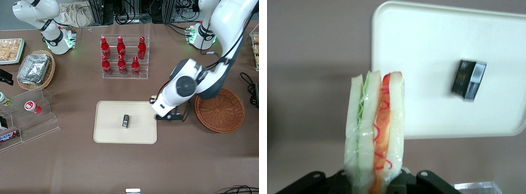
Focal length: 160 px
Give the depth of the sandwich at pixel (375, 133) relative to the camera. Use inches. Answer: 4.3 inches.
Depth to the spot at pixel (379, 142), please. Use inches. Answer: 4.2 inches.
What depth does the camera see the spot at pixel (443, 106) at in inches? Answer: 13.5 inches.
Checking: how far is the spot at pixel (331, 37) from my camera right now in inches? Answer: 11.0 inches.
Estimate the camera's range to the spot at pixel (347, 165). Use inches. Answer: 4.2 inches.
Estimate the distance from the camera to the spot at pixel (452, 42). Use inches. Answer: 12.0 inches.
